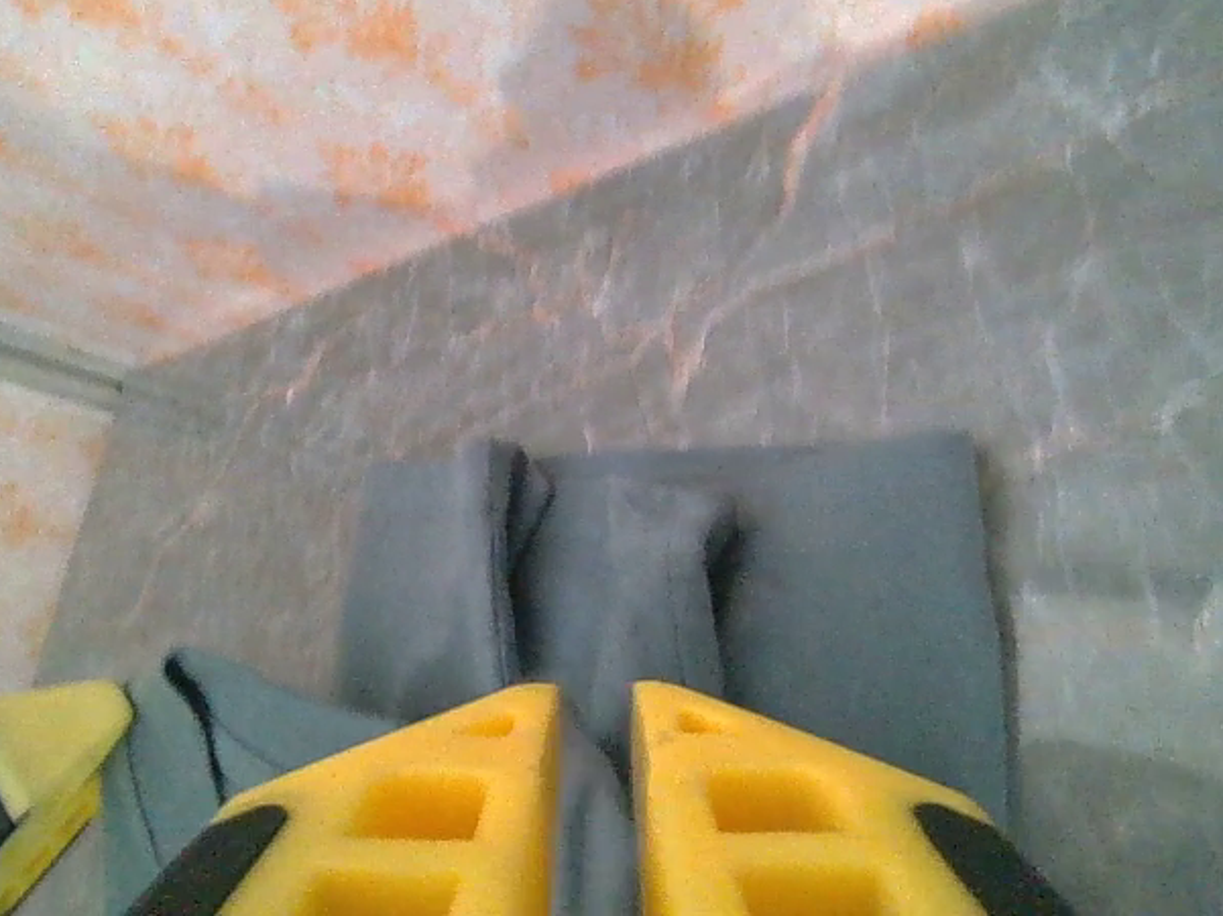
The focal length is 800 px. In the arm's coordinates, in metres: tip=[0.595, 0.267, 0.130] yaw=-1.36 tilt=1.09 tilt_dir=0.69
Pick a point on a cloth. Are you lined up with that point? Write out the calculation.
Cloth: pixel (802, 585)
Spot straight below the gripper: (917, 756)
Gap right in the picture: about -0.019 m
Gap up in the picture: about 0.038 m
Picture right, in the arm's axes = (cos(yaw), sin(yaw)) = (cos(-1.36), sin(-1.36)) = (0.209, -0.978)
Picture up, in the arm's axes = (-sin(yaw), cos(yaw)) = (0.978, 0.209)
Move = gap right * picture right + gap up * picture up = -0.019 * (0.209, -0.978) + 0.038 * (0.978, 0.209) = (0.033, 0.027) m
New position = tip + move = (0.595, 0.267) + (0.033, 0.027) = (0.628, 0.294) m
Length of the move = sqrt(0.033^2 + 0.027^2) = 0.043 m
Lined up (within 0.02 m)? 0.043 >= 0.02, so no
